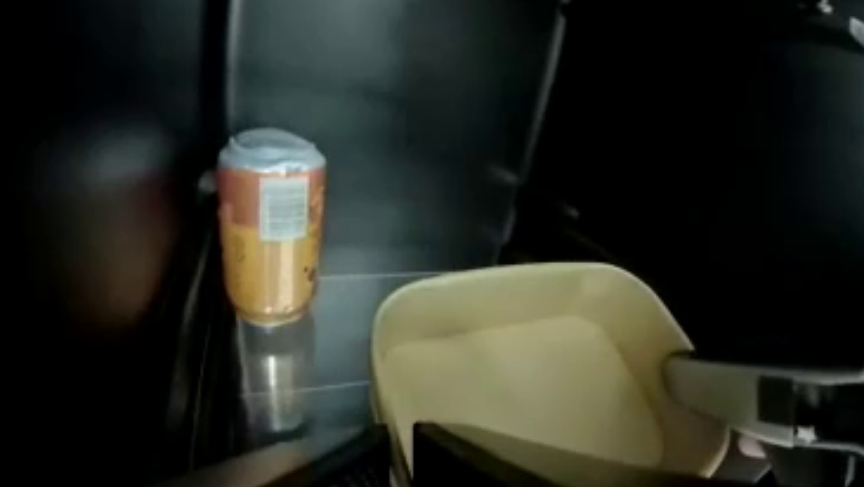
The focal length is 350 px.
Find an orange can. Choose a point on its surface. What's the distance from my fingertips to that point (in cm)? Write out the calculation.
Where the fingertips would meet: pixel (415, 418), depth ≈ 11.0 cm
Orange can: pixel (270, 169), depth ≈ 18.4 cm
Ahead = object depth - fingertip depth = 18.4 - 11.0 = 7.4 cm
Right of the fingertips ≈ -7.3 cm
Down from the fingertips ≈ -10.0 cm
Distance = sqrt(ahead^2 + right^2 + down^2) = sqrt(7.4^2 + (-7.3)^2 + (-10.0)^2) = 14.4 cm
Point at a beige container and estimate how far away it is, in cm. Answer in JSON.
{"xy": [553, 353], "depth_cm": 16.4}
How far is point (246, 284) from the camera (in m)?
0.212
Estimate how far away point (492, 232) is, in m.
0.373
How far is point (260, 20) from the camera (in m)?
0.224
